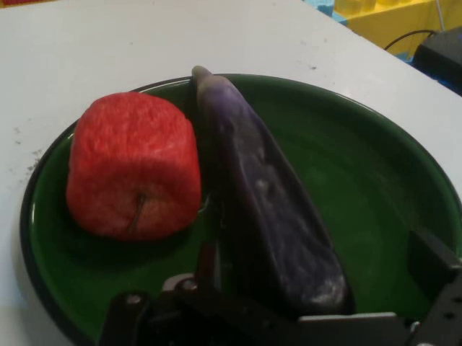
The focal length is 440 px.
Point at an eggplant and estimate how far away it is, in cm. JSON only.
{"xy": [291, 269], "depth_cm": 18.2}
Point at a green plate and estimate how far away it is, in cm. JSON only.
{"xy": [377, 187], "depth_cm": 26.5}
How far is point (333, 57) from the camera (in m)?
0.411
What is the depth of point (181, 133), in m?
0.213
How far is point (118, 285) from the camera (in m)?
0.214
